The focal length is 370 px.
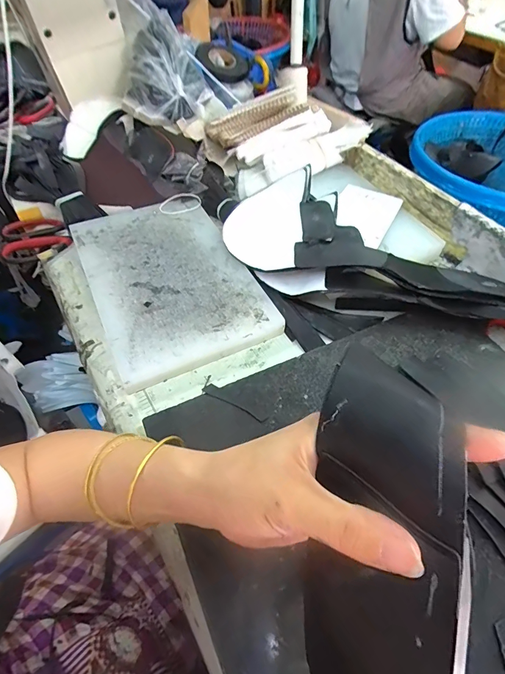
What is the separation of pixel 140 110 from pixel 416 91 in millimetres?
1523

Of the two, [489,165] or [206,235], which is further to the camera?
[489,165]

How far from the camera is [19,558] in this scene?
0.564 m

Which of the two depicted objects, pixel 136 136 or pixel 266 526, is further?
pixel 136 136

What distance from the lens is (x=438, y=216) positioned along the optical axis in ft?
1.849

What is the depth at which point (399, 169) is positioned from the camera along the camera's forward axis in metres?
0.596

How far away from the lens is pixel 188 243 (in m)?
0.531

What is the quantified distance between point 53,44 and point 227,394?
2.283 ft

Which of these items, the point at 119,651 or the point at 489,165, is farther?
the point at 489,165

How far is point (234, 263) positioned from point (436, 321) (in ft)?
0.886

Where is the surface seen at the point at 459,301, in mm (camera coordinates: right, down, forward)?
(253, -43, 448)

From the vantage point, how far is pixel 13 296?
162.1cm

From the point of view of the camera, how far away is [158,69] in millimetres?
636

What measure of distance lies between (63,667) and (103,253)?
18.43 inches

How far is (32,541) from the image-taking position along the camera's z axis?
57.5 centimetres

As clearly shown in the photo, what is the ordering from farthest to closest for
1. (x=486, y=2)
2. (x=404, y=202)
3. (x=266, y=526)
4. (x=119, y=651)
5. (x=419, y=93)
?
(x=486, y=2)
(x=419, y=93)
(x=404, y=202)
(x=119, y=651)
(x=266, y=526)

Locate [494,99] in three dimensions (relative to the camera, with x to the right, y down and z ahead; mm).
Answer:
(1030, -1009, 1560)

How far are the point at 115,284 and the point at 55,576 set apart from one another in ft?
1.172

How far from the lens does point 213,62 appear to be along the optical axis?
28.55 inches

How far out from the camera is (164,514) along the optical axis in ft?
0.724

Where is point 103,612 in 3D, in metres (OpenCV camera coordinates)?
(-0.166, 0.305, 0.407)

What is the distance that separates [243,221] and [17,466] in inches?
16.16

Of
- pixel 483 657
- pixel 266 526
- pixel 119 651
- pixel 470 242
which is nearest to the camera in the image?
pixel 266 526
